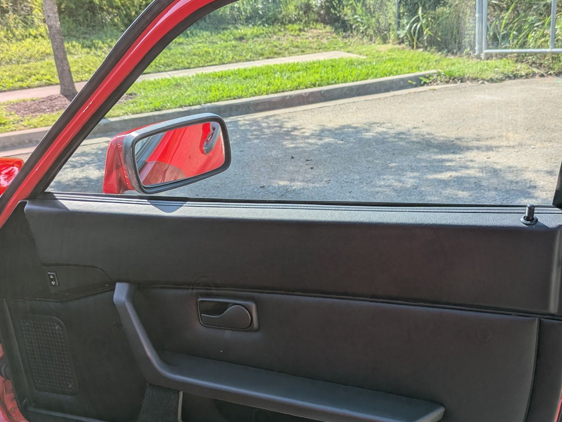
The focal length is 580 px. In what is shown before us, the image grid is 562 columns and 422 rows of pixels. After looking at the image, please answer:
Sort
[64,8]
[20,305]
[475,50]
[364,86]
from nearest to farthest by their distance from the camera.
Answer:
[475,50] < [364,86] < [20,305] < [64,8]

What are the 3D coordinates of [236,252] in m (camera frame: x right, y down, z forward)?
(-0.12, 0.11, 1.58)

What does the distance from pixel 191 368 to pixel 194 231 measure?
0.40 metres

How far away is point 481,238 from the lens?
4.42 feet

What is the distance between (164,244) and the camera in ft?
5.35

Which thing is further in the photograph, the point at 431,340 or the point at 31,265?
the point at 31,265

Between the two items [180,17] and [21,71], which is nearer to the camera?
[180,17]

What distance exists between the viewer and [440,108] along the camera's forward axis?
142cm

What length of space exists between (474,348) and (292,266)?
0.50m

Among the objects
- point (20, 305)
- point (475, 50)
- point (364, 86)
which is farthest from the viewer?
point (20, 305)

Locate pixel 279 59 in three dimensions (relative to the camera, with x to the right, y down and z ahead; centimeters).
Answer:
(0, -39, 148)

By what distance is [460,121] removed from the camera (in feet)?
4.60

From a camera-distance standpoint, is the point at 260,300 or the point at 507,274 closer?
the point at 507,274

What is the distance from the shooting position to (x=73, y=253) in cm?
170

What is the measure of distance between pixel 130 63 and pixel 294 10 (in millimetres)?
438

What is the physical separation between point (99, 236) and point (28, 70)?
23.5 feet

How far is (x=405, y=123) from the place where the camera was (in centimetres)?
148

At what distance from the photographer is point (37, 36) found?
8065 mm

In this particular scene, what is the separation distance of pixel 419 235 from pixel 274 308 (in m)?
0.45

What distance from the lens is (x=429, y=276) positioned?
4.63ft

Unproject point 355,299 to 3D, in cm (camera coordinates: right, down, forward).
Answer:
(19, 23, 150)

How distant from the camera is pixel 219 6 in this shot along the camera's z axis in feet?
4.57

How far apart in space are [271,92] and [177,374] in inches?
32.7
